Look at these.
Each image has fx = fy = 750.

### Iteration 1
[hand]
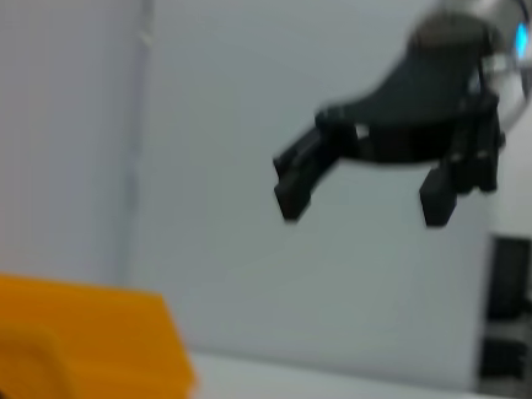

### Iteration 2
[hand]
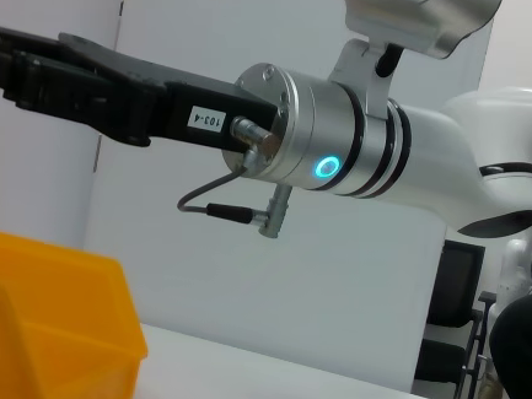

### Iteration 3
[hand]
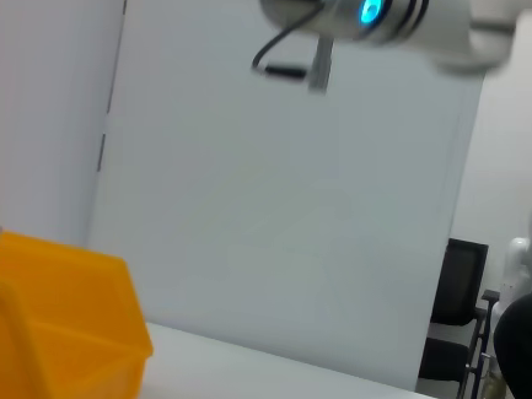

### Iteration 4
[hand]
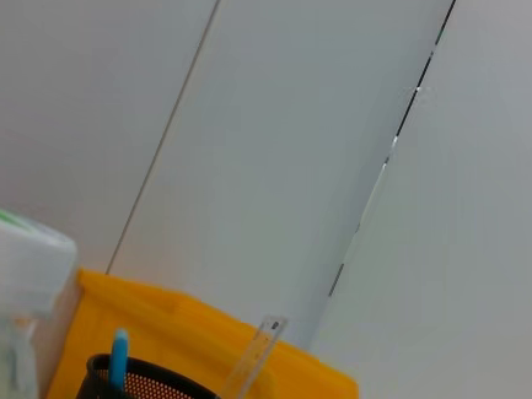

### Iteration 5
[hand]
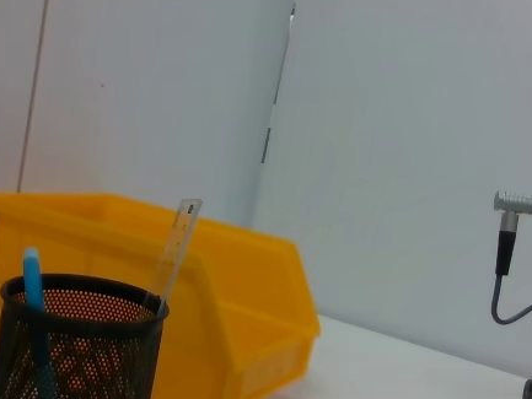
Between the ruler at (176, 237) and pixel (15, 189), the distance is 0.215 metres.
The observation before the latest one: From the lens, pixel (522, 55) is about 0.884 metres away.
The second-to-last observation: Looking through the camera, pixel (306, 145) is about 0.768 metres away.
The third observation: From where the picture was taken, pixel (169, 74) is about 0.849 metres away.
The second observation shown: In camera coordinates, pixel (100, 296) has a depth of 0.524 metres.
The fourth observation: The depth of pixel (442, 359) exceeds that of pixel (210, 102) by 0.235 metres.
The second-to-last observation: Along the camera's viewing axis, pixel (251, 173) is 0.700 metres out.
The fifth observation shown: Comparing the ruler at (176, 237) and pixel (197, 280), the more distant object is pixel (197, 280).
